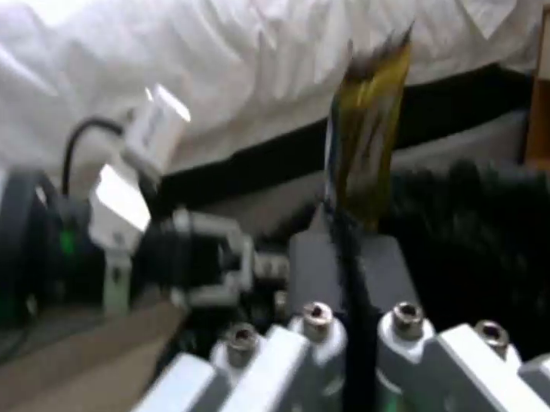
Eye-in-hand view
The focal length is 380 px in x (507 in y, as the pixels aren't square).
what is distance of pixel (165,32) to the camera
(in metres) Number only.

0.70

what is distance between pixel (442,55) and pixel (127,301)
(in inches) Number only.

39

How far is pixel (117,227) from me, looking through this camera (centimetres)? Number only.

21

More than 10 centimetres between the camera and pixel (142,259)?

Yes.

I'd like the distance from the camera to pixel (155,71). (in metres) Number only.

0.70

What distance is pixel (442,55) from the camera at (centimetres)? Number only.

99

